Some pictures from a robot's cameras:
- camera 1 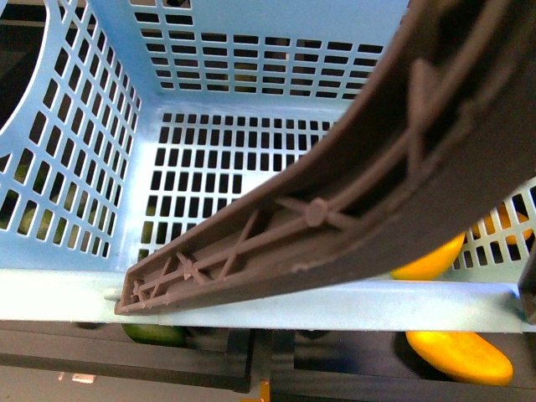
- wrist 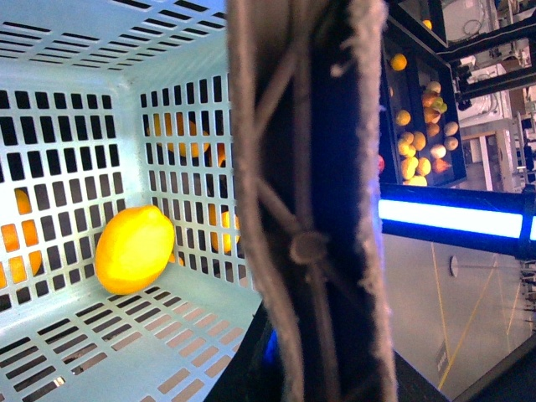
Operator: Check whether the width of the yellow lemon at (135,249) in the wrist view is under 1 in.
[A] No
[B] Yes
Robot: A
